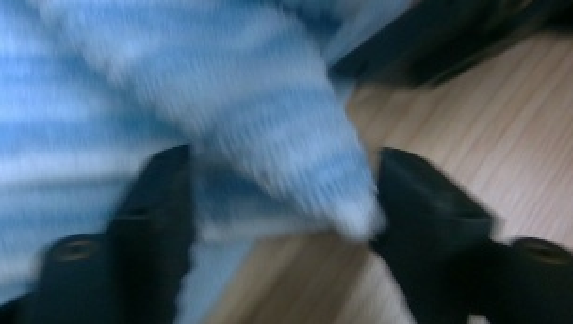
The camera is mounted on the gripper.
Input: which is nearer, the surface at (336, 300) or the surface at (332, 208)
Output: Of the surface at (336, 300) and the surface at (332, 208), the lower depth value goes to the surface at (332, 208).
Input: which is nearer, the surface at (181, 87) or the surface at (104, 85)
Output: Of the surface at (181, 87) and the surface at (104, 85), the lower depth value goes to the surface at (181, 87).
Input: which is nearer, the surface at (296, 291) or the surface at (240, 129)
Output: Of the surface at (296, 291) and the surface at (240, 129), the lower depth value goes to the surface at (240, 129).
